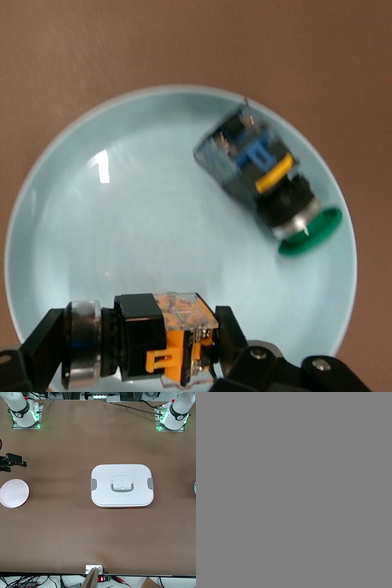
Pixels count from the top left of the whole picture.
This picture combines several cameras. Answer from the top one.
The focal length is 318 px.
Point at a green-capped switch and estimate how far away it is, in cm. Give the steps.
Location: (268, 188)
Edge pixels: (218, 125), (322, 241)
Apparent size = √((322 - 218)² + (241 - 125)²) = 156 px
True size ≈ 7.6 cm
Distance = focal length · true size / apparent size = 318 · 7.6 / 156 = 15.5 cm
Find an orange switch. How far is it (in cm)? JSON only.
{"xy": [158, 339], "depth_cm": 13.1}
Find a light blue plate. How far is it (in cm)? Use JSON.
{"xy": [142, 221], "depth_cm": 18.3}
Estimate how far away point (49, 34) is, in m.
0.192
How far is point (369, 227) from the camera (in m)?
0.191
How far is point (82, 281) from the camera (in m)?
0.178
